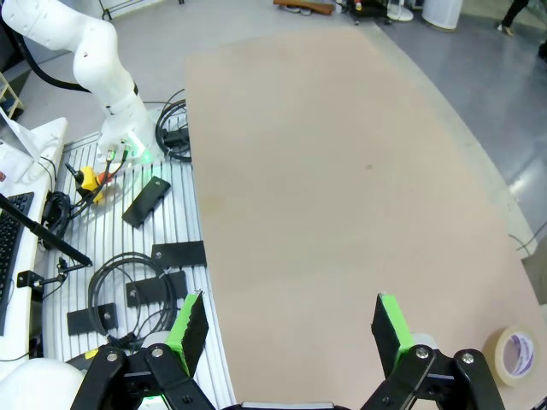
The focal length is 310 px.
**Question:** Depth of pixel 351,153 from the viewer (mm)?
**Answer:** 634 mm

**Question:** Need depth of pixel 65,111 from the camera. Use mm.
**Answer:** 2144 mm

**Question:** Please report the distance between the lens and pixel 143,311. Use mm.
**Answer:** 634 mm

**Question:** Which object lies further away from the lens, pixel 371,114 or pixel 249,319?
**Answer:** pixel 371,114

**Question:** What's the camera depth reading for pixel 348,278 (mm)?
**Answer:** 507 mm

